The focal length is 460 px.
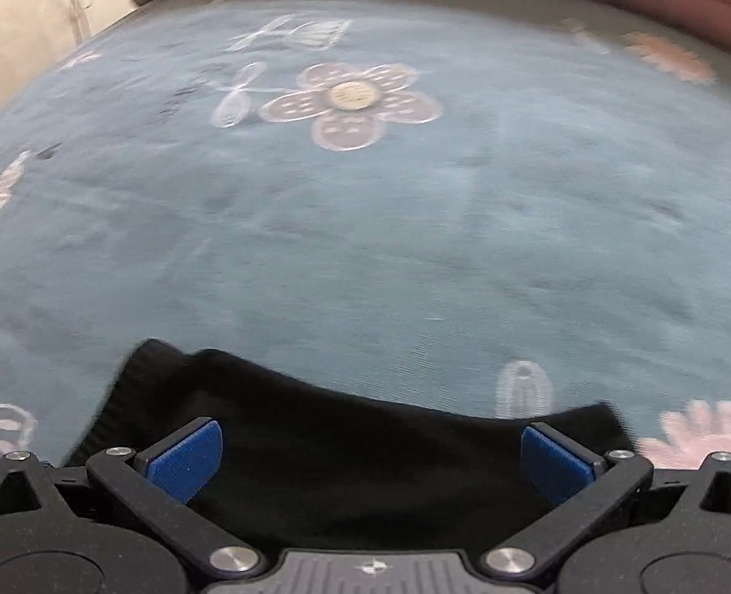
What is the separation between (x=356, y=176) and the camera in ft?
1.161

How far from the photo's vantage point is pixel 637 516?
75 millimetres

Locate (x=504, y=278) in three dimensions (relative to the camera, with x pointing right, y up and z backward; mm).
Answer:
(87, 12, -287)

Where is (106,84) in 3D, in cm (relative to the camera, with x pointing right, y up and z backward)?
(-35.6, 29.6, -52.8)

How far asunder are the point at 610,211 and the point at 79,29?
1.844 m

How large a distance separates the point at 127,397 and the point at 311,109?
30.5cm

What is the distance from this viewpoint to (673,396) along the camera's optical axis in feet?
0.748

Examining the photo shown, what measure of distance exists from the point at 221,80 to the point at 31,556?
52.7 centimetres

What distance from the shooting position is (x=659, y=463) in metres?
0.207

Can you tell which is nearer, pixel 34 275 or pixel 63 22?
pixel 34 275

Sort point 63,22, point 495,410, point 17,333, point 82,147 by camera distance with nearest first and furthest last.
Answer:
point 495,410, point 17,333, point 82,147, point 63,22

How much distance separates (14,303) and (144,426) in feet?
0.650

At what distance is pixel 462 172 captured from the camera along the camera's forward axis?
34.8 cm

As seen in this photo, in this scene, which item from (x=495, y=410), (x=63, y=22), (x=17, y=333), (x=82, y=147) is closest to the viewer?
(x=495, y=410)

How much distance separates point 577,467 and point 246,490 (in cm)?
14.7

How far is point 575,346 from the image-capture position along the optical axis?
25.4 centimetres

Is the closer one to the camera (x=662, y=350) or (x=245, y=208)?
(x=662, y=350)

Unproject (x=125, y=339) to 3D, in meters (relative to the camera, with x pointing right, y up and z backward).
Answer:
(-0.161, -0.027, -0.286)

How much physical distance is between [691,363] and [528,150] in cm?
21.3

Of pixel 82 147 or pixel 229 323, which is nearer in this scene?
pixel 229 323

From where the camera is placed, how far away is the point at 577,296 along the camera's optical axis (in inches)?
10.79

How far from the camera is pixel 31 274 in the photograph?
0.328 m

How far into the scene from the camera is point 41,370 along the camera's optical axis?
27.5 cm
